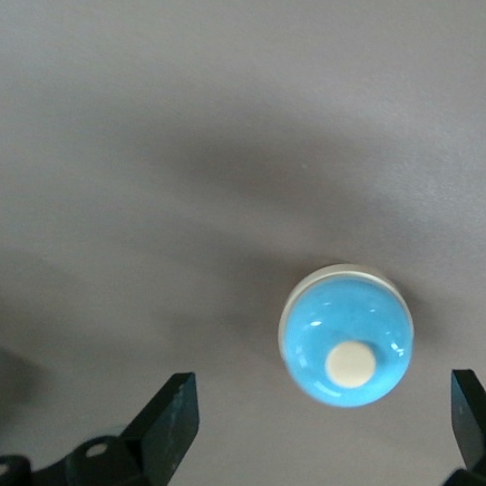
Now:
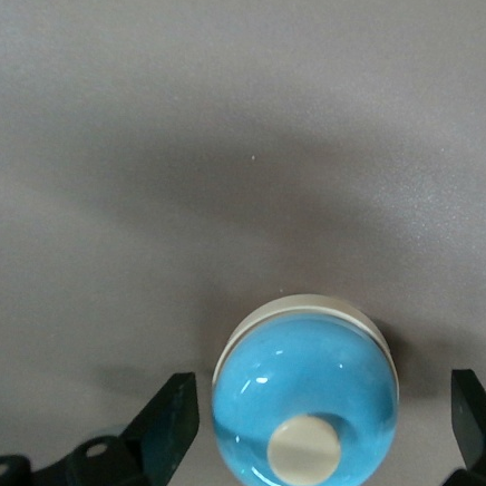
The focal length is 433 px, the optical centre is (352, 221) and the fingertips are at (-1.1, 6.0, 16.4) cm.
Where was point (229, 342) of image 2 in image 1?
[289, 299]
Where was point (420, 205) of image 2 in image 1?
[425, 197]
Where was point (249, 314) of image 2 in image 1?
[299, 279]
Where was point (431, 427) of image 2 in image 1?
[437, 361]
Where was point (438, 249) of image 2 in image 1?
[439, 229]
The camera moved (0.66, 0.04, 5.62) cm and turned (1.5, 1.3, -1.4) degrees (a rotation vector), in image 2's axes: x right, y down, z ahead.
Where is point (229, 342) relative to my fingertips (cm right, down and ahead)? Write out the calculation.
Same point in image 1: (289, 299)
Lens distortion: small
Without the rotation = (289, 299) rotated by (-1.5, -1.3, 1.4) degrees = (277, 309)
Shift in x = 277 - 229 = 48 px
Pixels from centre = 277 - 352 = -75 px
Depth = (focal length · move right - pixels from centre · move ahead) / shift = (433 · 0.66 - (-75) · 5.62) / 48 = (285.78 - (-421.5)) / 48 = 707.28 / 48 = 14.7 cm
Right of the camera = (x - centre x) · depth / focal length = (229 - 352) · 14.7 / 433 = -4.2 cm
Down from the camera = (y - centre y) · depth / focal length = (342 - 221) · 14.7 / 433 = 4.1 cm
Offset = (right, down, depth) - fingertips = (-4.2, 4.1, 14.7) - (-1.1, 6.0, 16.4) = (-3.1, -1.9, -1.7) cm
Would closing now pinch that exact spot? no
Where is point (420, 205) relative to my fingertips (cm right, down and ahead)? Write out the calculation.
Same point in image 1: (425, 197)
Lens distortion: small
Without the rotation = (425, 197) rotated by (-1.5, -1.3, 1.4) degrees = (415, 210)
Shift in x = 415 - 420 = -5 px, too small to triangulate
Depth by eye ≈ 15.1 cm
Right of the camera = (x - centre x) · depth / focal length = (420 - 352) · 15.1 / 433 = 2.4 cm
Down from the camera = (y - centre y) · depth / focal length = (205 - 221) · 15.1 / 433 = -0.6 cm
Offset = (right, down, depth) - fingertips = (2.4, -0.6, 15.1) - (-1.1, 6.0, 16.4) = (3.5, -6.6, -1.3) cm
Would closing now pinch that exact spot? no
